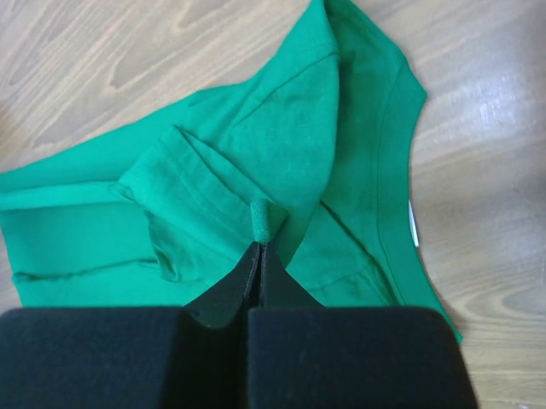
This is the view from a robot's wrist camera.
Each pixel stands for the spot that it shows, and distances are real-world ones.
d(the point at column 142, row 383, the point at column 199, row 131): 278 millimetres
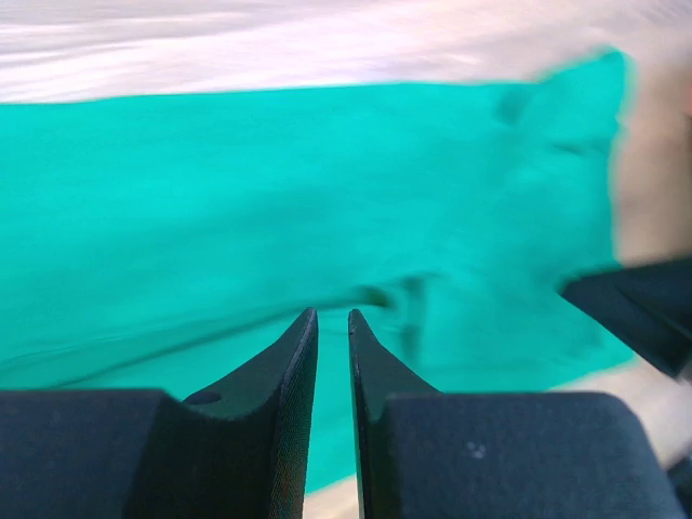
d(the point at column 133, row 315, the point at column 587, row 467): 225 millimetres
